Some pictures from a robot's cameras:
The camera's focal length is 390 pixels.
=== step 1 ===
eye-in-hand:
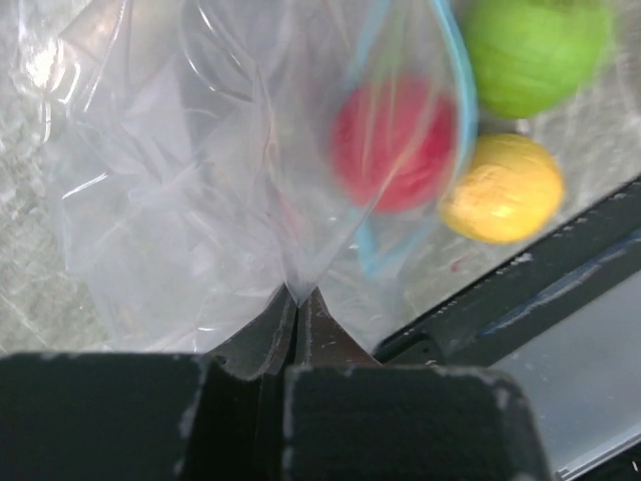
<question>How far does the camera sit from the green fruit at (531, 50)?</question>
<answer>198mm</answer>
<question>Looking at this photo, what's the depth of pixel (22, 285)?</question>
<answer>258mm</answer>
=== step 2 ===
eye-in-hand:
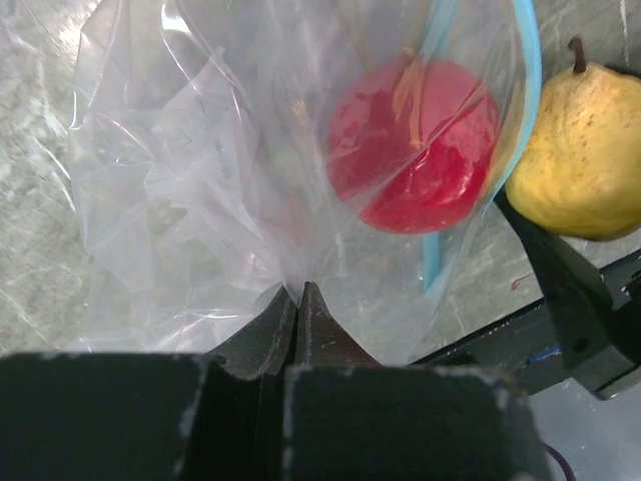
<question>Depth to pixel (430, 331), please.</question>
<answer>310mm</answer>
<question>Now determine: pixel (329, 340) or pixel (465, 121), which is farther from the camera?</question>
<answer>pixel (465, 121)</answer>
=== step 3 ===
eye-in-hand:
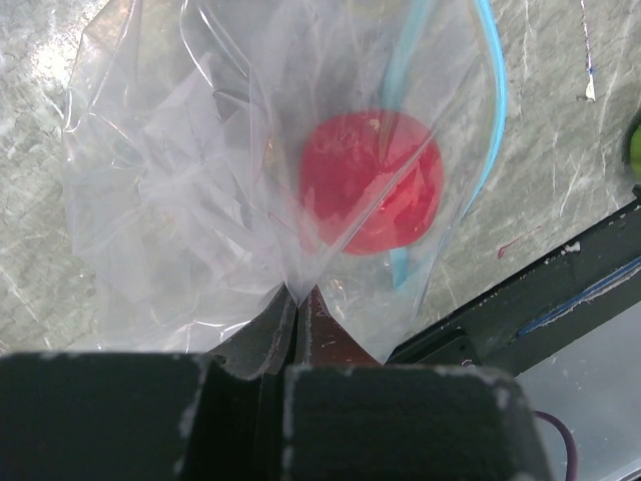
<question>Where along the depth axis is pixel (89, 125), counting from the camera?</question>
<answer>197mm</answer>
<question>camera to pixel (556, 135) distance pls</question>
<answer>268mm</answer>
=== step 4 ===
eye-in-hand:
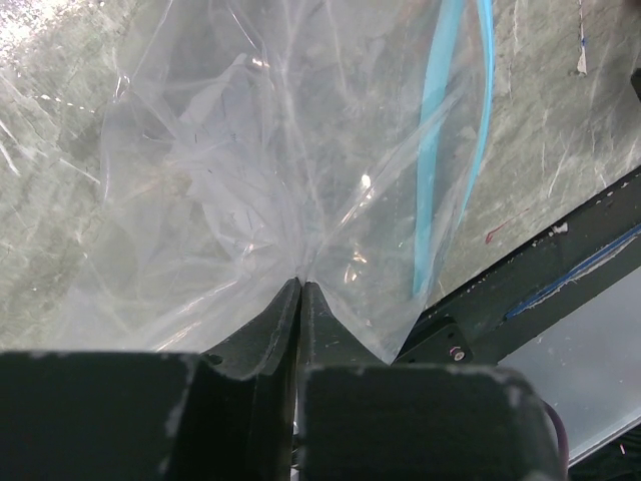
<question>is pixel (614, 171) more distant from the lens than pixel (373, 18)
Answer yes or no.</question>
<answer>yes</answer>
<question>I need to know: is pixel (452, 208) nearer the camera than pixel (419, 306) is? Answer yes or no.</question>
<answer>yes</answer>
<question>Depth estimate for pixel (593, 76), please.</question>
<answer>248mm</answer>
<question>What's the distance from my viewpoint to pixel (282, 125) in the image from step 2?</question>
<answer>197mm</answer>
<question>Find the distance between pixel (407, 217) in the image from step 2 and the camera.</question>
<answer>172mm</answer>
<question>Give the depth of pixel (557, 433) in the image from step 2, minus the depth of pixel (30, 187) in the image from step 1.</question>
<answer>211mm</answer>
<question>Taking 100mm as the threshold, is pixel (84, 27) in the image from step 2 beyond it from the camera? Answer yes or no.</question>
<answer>yes</answer>
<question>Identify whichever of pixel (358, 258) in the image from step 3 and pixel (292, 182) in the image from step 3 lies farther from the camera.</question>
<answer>pixel (358, 258) in the image from step 3</answer>
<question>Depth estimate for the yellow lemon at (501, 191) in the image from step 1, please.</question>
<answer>231mm</answer>
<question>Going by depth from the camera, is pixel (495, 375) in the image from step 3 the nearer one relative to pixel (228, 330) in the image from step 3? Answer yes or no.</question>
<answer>yes</answer>
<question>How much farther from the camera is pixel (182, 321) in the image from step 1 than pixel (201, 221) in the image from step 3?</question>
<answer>55mm</answer>
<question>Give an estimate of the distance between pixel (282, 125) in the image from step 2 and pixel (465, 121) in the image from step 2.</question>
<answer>88mm</answer>
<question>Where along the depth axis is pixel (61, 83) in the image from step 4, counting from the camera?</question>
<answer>166mm</answer>
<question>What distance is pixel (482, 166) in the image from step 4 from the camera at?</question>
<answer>260mm</answer>
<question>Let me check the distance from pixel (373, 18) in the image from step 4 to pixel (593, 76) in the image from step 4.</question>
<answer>160mm</answer>
